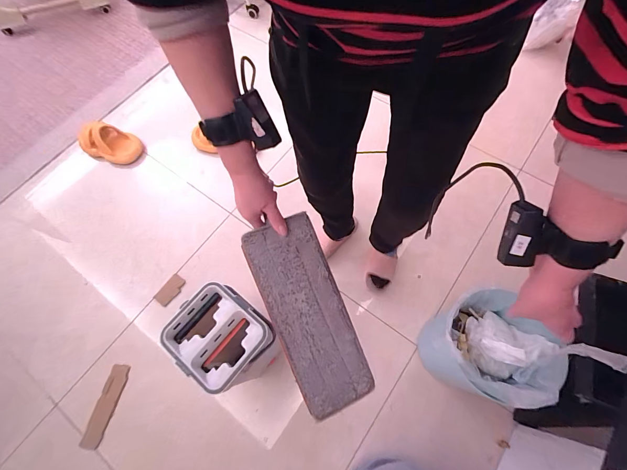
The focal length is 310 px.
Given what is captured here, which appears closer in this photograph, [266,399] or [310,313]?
[310,313]

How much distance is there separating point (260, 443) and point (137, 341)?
1.765 feet

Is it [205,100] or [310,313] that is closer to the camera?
[205,100]

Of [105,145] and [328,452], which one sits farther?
[105,145]

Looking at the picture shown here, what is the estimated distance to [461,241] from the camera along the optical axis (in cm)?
114.7

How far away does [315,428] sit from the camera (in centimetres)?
91.2

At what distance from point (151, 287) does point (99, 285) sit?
0.18 meters

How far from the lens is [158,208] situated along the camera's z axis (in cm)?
137.7

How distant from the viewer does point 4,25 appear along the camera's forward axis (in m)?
1.81

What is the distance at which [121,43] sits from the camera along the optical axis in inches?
69.36

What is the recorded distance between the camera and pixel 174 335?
680 mm

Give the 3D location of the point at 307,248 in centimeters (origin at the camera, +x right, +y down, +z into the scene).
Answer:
(-0.9, 2.2, 49.6)

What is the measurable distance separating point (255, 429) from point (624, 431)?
903mm

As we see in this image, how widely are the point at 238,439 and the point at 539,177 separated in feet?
4.42

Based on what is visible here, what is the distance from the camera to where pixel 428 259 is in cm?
112.1

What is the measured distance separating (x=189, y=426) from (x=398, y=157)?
996 millimetres

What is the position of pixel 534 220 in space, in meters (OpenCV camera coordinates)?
(0.229, -0.015, 0.318)

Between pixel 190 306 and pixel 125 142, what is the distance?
1050mm

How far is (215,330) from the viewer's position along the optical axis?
0.66 m

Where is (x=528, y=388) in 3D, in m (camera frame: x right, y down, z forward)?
(0.446, 0.319, 0.636)

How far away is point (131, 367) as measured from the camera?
1.02 m

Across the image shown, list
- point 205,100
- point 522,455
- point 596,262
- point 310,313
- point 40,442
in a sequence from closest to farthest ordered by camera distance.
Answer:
point 596,262 < point 205,100 < point 310,313 < point 522,455 < point 40,442

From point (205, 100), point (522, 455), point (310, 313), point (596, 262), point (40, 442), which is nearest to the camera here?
point (596, 262)
